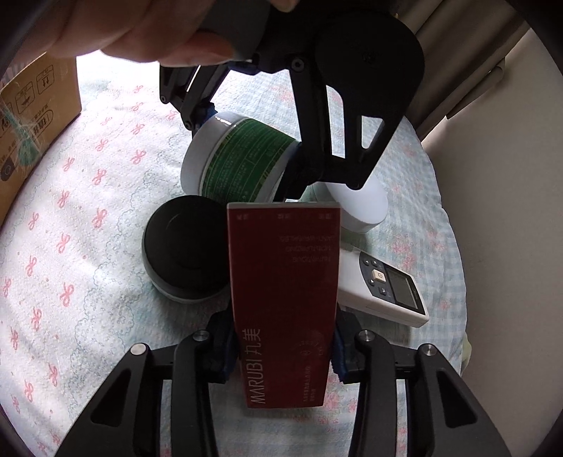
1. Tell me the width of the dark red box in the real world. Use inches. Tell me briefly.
1.6 inches
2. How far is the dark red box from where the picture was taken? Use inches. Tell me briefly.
3.0 inches from the camera.
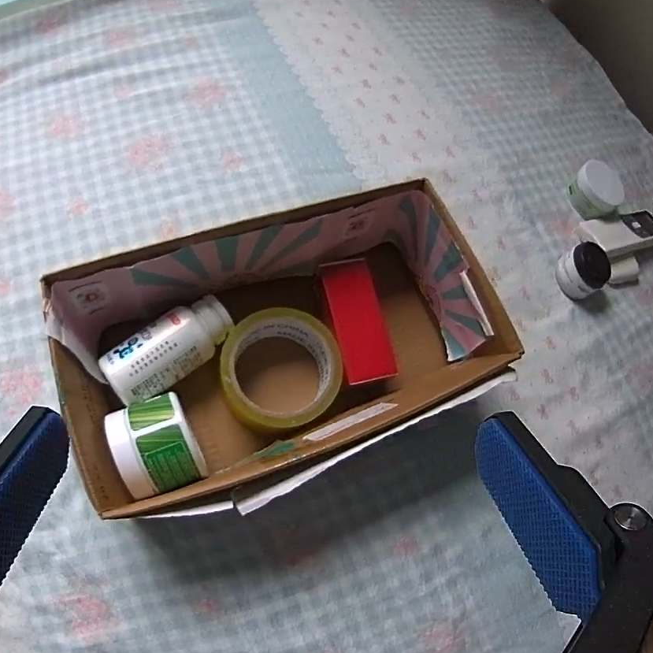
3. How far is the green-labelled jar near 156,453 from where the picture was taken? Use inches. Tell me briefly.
11.9 inches from the camera.
